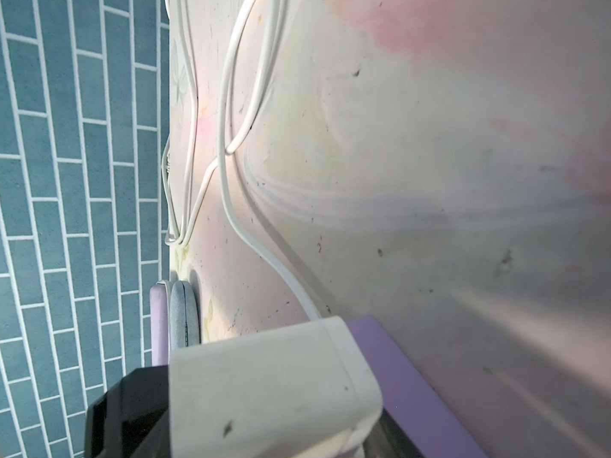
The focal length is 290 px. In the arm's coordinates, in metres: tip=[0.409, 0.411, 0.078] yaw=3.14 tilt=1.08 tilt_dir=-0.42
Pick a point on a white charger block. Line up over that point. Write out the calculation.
White charger block: at (276, 402)
Spot straight below the gripper: (395, 367)
Gap right in the picture ≈ 0.023 m, after correcting for the viewing angle (in raw pixels, the point is left of the landing spot)
Gap up in the picture ≈ 0.020 m, after correcting for the viewing angle (in raw pixels, the point is below the landing spot)
Picture right, in the arm's axes = (cos(yaw), sin(yaw)) = (cos(3.14), sin(3.14)) = (-1.000, 0.002)
Picture up, in the arm's axes = (-sin(yaw), cos(yaw)) = (-0.002, -1.000)
Move = gap right * picture right + gap up * picture up = 0.023 * (-1.000, 0.002) + 0.020 * (-0.002, -1.000) = (-0.023, -0.020) m
Goal = tip + move = (0.409, 0.411) + (-0.023, -0.020) = (0.386, 0.391) m
Distance to move = sqrt((-0.023)^2 + (-0.020)^2) = 0.030 m
Lined up to begin with (within 0.02 m)? 0.030 >= 0.02, so no
